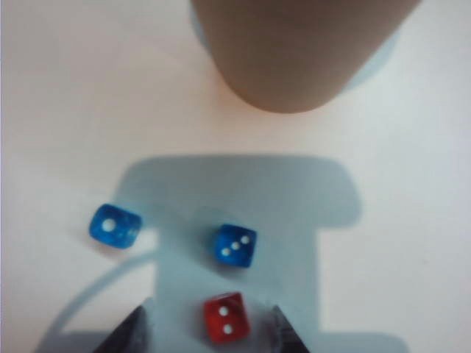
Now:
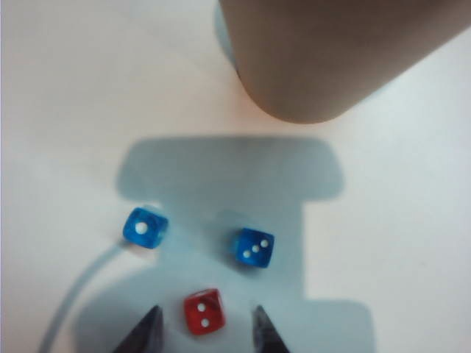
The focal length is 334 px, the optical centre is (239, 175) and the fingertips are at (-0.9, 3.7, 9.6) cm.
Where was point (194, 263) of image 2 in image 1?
[169, 264]
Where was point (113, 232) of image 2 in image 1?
[79, 231]
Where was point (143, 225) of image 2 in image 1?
[111, 222]
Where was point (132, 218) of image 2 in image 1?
[98, 214]
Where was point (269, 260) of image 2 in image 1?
[252, 258]
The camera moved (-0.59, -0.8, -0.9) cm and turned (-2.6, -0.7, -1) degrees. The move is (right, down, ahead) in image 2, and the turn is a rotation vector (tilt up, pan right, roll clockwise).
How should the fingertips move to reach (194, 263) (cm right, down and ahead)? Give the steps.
Match in image 1: (169, 264)
Lens distortion: small
Corrected for the turn = (169, 264) rotated by (2.6, 0.7, 1) degrees = (173, 247)
Parallax in x = 173 - 194 = -21 px
Pixels from centre = 173 - 239 = -66 px
Depth = (focal length · move right - pixels from centre · move ahead) / parallax = (334 · (-0.59) - (-66) · (-0.9)) / (-21) = (-197.06 - 59.4) / (-21) = -256.46 / (-21) = 12.2 cm
Right of the camera = (x - centre x) · depth / focal length = (194 - 239) · 12.2 / 334 = -1.6 cm
Down from the camera = (y - centre y) · depth / focal length = (263 - 175) · 12.2 / 334 = 3.2 cm
Offset = (right, down, depth) - fingertips = (-1.6, 3.2, 12.2) - (-0.9, 3.7, 9.6) = (-0.7, -0.5, 2.6) cm
Would the fingertips close on that exact spot? no
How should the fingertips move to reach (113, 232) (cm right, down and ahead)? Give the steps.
Match in image 1: (79, 231)
Lens distortion: small
Corrected for the turn = (79, 231) rotated by (2.6, 0.7, 1) degrees = (84, 213)
Parallax in x = 84 - 113 = -29 px
Pixels from centre = 84 - 239 = -155 px
Depth = (focal length · move right - pixels from centre · move ahead) / parallax = (334 · (-0.59) - (-155) · (-0.9)) / (-29) = (-197.06 - 139.5) / (-29) = -336.56 / (-29) = 11.6 cm
Right of the camera = (x - centre x) · depth / focal length = (113 - 239) · 11.6 / 334 = -4.4 cm
Down from the camera = (y - centre y) · depth / focal length = (232 - 175) · 11.6 / 334 = 2.0 cm
Offset = (right, down, depth) - fingertips = (-4.4, 2.0, 11.6) - (-0.9, 3.7, 9.6) = (-3.5, -1.7, 2.0) cm
Would the fingertips close on that exact spot? no
